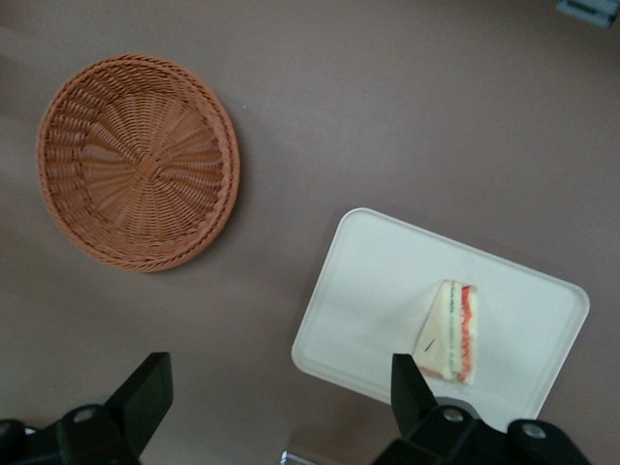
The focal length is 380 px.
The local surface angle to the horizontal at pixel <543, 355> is 0°.
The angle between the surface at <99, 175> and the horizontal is 1°.
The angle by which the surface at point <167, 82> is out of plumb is 30°.
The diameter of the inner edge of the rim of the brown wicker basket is 11 inches.
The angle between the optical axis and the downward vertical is 7°.
